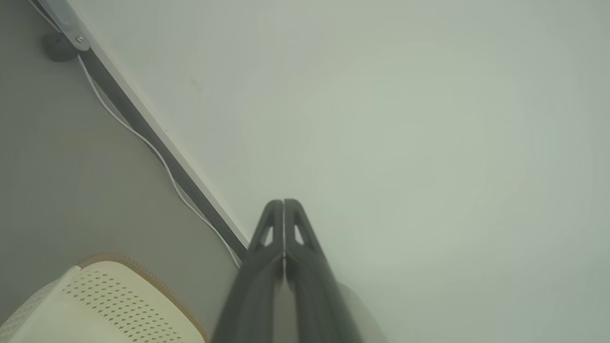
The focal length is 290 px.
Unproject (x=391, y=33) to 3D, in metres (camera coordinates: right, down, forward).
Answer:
(0.166, -0.265, 0.563)

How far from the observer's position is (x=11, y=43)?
0.487m

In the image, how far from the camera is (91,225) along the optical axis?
506mm

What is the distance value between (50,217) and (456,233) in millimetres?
928

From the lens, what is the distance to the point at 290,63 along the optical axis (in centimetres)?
60.8

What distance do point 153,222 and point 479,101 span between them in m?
0.769

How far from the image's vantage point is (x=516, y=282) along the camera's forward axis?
854mm

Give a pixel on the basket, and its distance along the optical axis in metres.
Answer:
(89, 325), 0.425 metres

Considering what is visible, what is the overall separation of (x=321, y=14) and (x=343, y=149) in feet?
0.962

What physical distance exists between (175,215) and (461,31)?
0.757m

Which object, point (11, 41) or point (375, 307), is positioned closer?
point (11, 41)

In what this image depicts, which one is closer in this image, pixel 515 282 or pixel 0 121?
pixel 0 121

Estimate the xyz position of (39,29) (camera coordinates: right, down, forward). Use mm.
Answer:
(-557, -302, 553)

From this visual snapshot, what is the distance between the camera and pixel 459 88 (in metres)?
0.598

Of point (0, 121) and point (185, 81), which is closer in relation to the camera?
point (0, 121)

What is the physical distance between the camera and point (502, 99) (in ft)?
1.963

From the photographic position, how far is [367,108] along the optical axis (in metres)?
0.641

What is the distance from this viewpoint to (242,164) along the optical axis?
0.746 m
